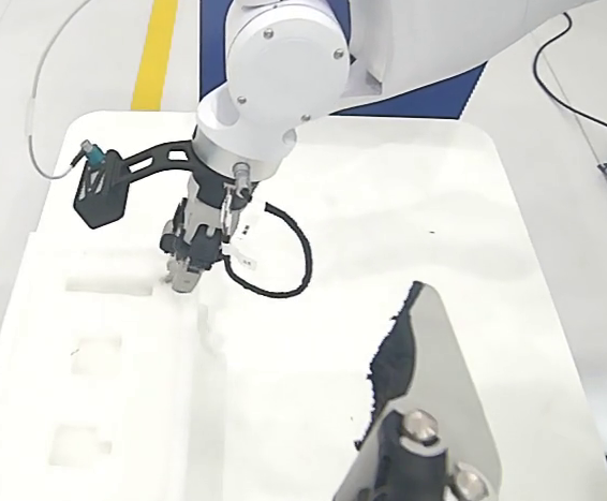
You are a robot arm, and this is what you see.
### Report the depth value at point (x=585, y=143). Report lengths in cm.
It's 179.9 centimetres away.

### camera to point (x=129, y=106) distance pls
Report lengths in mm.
The camera is 1622 millimetres from point (x=129, y=106).

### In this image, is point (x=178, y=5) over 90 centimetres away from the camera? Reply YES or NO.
YES

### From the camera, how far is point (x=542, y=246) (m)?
1.527 metres or so.

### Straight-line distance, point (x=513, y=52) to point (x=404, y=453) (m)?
About 2.211 metres, straight-line.

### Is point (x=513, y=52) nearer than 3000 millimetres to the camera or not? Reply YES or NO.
YES

